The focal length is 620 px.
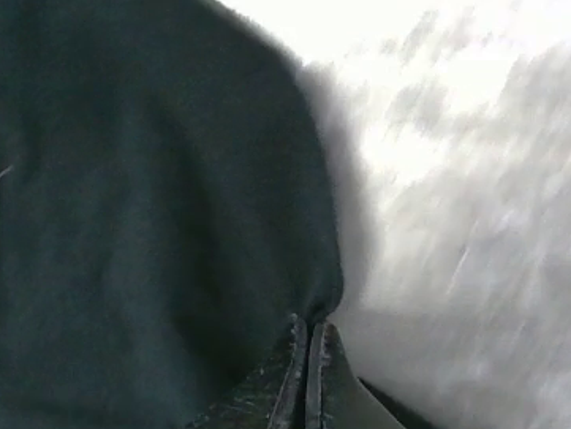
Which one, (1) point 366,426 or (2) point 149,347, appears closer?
(1) point 366,426

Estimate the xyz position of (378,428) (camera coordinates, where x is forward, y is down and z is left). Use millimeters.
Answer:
(82, 29, -13)

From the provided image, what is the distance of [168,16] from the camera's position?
0.137m

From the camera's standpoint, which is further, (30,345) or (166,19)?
(30,345)

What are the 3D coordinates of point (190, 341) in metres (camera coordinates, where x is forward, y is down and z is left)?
(0.155, 0.032, 0.023)

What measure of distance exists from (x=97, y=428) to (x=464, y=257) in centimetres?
11.1

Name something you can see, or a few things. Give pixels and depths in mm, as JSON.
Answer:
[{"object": "black cloth", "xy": [52, 168], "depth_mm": 157}]

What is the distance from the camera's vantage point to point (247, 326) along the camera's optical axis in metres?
0.151

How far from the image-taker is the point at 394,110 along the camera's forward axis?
0.129 m

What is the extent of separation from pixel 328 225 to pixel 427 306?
0.095 ft

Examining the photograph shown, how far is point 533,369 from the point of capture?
0.135 metres

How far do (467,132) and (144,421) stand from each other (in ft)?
0.367

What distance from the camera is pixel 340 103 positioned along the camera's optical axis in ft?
0.431

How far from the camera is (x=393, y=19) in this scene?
0.406ft

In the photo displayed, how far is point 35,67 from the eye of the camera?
0.493 feet

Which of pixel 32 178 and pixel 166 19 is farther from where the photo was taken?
pixel 32 178

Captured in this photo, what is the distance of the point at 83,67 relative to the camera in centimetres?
14.7

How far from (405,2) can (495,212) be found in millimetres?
46
